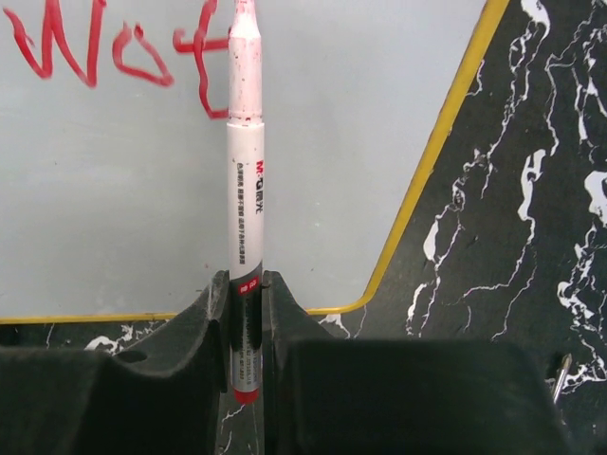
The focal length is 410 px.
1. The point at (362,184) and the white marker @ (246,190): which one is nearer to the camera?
The white marker @ (246,190) is nearer.
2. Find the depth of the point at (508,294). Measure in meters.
Maybe 0.289 m.
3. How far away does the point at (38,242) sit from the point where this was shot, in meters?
0.171 m.
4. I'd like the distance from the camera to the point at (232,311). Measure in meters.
Roughly 0.116 m from the viewpoint.
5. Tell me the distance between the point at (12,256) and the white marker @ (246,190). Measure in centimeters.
The distance is about 14.2 cm.
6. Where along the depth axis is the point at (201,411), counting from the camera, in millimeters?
It's about 50 mm away.
